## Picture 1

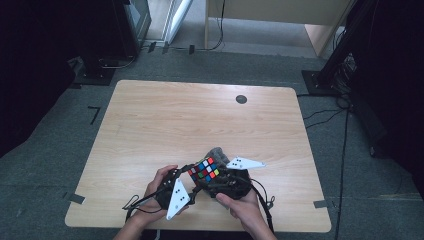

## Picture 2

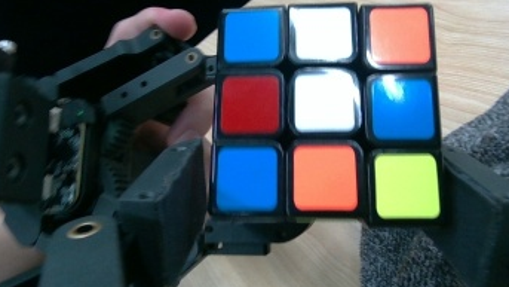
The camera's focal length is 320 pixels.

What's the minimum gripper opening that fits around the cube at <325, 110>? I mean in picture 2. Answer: 0.6 inches.
